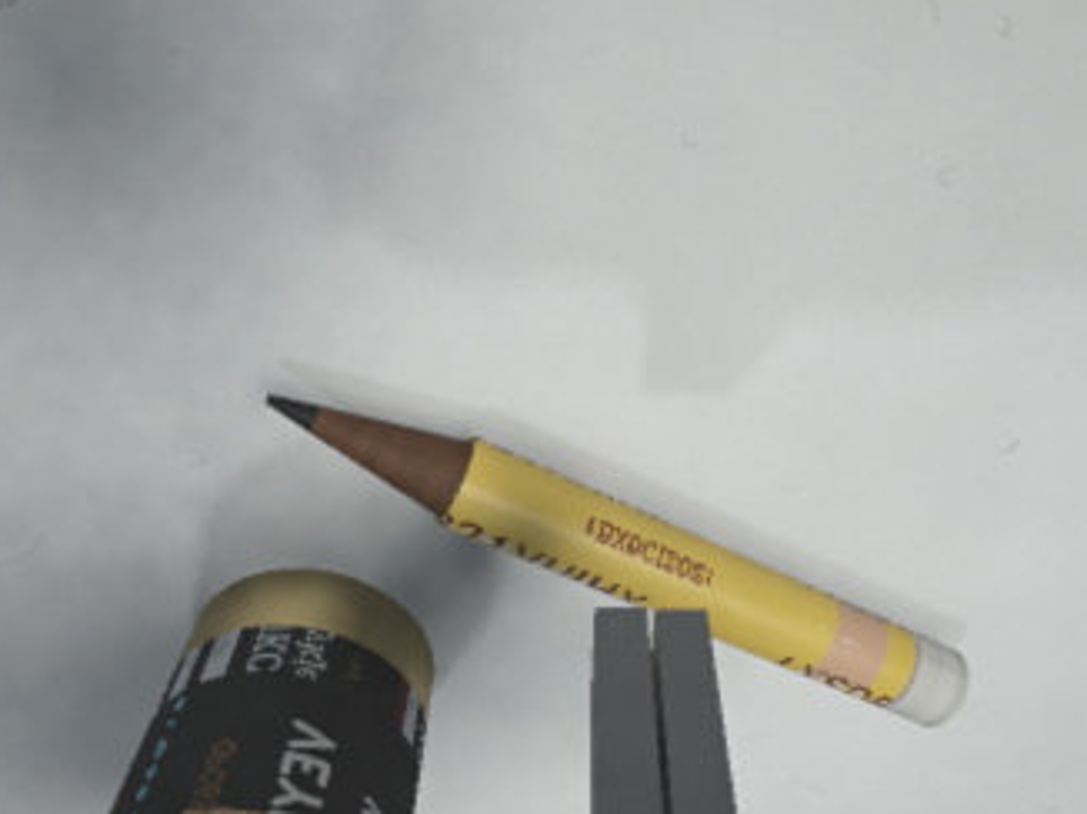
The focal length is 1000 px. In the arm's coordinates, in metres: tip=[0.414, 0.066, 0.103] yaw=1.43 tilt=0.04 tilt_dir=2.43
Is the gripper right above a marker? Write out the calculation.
Marker: pixel (648, 562)
Going straight down, the gripper lands at: (622, 434)
Error right in the image: about 0.004 m
Error up in the image: about -0.016 m
Image right, in the arm's axes = (cos(yaw), sin(yaw)) = (cos(1.43), sin(1.43)) = (0.140, 0.990)
Image up, in the arm's axes = (-sin(yaw), cos(yaw)) = (-0.990, 0.140)
Move = error right * image right + error up * image up = 0.004 * (0.140, 0.990) + (-0.016) * (-0.990, 0.140) = (0.016, 0.002) m
New position = tip + move = (0.414, 0.066) + (0.016, 0.002) = (0.430, 0.068) m
Length of the move = sqrt(0.016^2 + 0.002^2) = 0.016 m
Lined up (within 0.02 m)? 0.016 < 0.02, so yes
